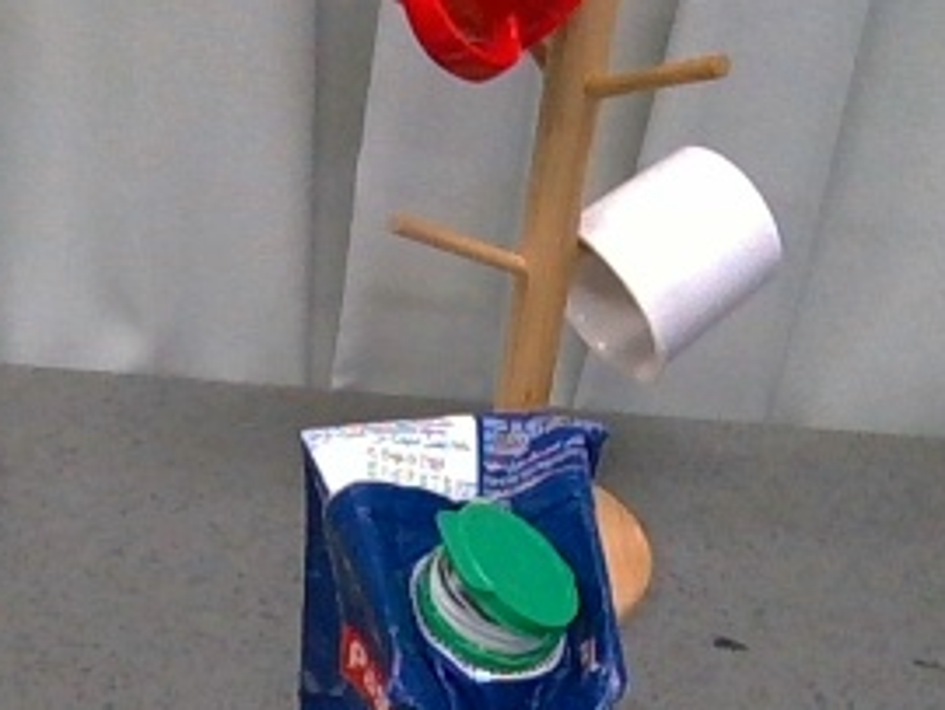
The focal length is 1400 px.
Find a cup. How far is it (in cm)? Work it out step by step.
Pixel: (680, 243)
Endpoints: (576, 331), (748, 182)
Size in pixels = √((748 − 576)² + (331 − 182)²) = 228 px
Physical size ≈ 8.7 cm
Depth = focal length × physical size / size in pixels = 1400 × 8.7 / 228 = 53.4 cm
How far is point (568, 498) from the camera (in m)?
0.28
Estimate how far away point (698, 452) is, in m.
0.70
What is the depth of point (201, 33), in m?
0.63
